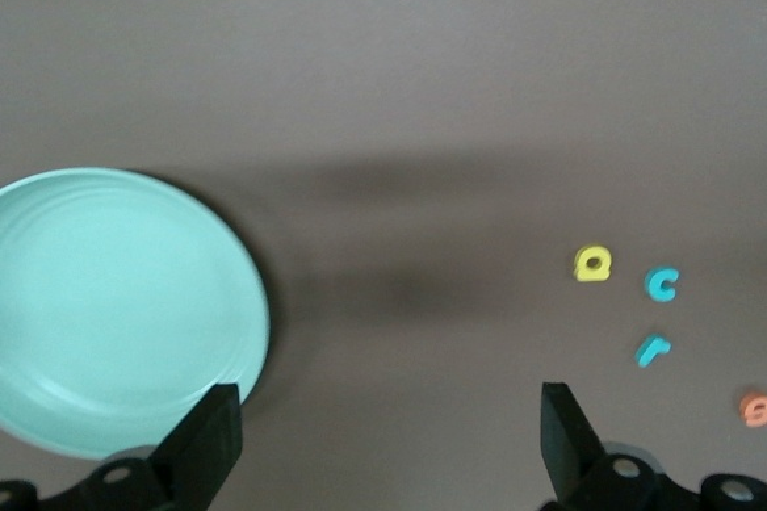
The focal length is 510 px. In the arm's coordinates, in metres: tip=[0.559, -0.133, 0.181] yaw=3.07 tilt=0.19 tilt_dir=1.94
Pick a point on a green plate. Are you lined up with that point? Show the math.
Green plate: pixel (135, 308)
Spot straight below the gripper: (386, 221)
Offset right in the picture ≈ -0.172 m
Offset up in the picture ≈ -0.051 m
Picture right, in the arm's axes = (cos(yaw), sin(yaw)) = (cos(3.07), sin(3.07)) = (-0.997, 0.072)
Picture up, in the arm's axes = (-sin(yaw), cos(yaw)) = (-0.072, -0.997)
Move = offset right × picture right + offset up × picture up = -0.172 × (-0.997, 0.072) + (-0.051) × (-0.072, -0.997) = (0.175, 0.038) m
Goal = tip + move = (0.559, -0.133) + (0.175, 0.038) = (0.734, -0.095) m
Distance to move = √(0.175² + 0.038²) = 0.179 m
Lined up (within 0.02 m)? 0.179 ≥ 0.02, so no
